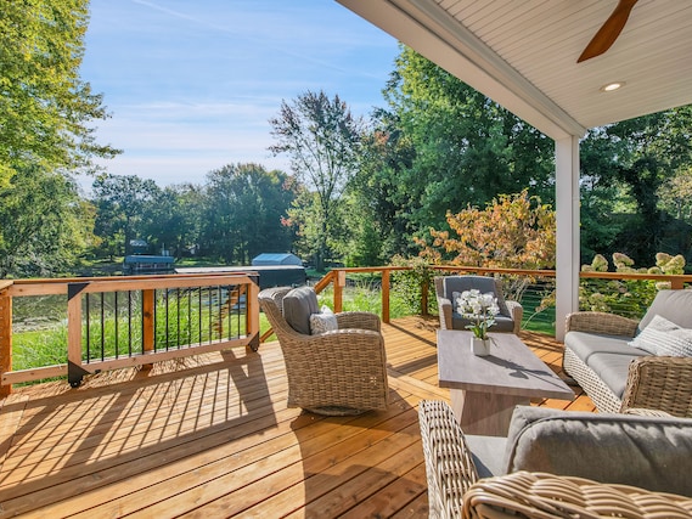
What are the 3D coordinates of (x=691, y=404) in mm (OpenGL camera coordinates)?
(1689, -708, -1732)

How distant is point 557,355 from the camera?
384 centimetres

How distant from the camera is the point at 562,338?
4146mm

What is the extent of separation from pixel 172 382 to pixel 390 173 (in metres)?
11.3

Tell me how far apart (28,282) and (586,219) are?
12.0 metres

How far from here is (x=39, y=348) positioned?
3623mm

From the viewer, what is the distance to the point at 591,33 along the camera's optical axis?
2239 mm

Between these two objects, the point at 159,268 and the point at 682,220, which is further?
the point at 159,268

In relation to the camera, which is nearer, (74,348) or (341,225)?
(74,348)

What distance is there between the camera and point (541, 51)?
2452 millimetres

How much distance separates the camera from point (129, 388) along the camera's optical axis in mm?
2893

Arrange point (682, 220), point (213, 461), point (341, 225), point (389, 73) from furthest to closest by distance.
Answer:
point (341, 225)
point (389, 73)
point (682, 220)
point (213, 461)

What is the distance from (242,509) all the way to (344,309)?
4803mm

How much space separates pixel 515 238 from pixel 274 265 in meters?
13.6

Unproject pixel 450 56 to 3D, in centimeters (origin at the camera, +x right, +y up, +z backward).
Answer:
(69, 133, -232)

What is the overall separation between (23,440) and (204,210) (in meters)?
27.4

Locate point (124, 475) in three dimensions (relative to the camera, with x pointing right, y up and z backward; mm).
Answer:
(-1128, -1102, -1797)

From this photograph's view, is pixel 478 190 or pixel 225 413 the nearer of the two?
pixel 225 413

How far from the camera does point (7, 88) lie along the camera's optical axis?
21.7 feet

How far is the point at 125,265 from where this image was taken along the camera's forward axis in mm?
22690

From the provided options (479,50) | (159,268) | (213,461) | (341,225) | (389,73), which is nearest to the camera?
(213,461)

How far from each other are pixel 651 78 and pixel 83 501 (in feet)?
15.0

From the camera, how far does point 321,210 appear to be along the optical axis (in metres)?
18.3
